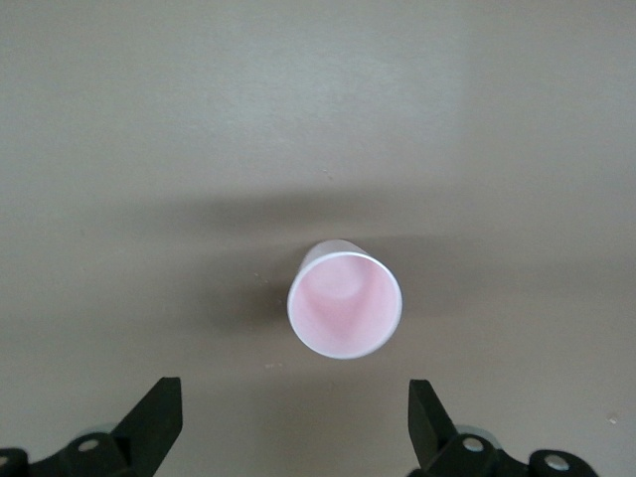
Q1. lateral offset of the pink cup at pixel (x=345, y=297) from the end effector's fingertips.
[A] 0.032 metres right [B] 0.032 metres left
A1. A

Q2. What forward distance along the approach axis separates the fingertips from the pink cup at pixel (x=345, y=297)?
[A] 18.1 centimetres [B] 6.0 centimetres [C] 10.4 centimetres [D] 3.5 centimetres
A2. A

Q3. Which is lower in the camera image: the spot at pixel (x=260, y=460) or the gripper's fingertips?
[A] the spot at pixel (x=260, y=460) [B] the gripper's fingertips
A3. A

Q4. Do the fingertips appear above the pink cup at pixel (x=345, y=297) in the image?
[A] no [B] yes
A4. A

